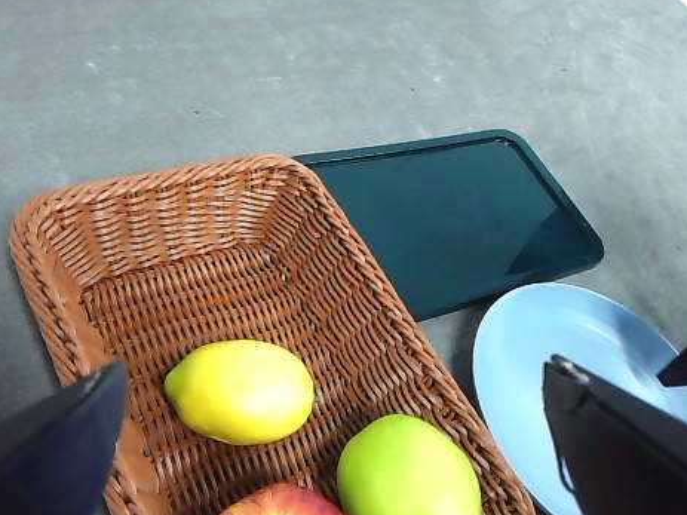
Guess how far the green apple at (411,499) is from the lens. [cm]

33 cm

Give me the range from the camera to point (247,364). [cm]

36 cm

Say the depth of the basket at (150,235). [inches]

17 in

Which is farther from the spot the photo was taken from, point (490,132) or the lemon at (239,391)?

point (490,132)

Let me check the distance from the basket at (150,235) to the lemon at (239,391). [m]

0.14 m

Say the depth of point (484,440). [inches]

15 in

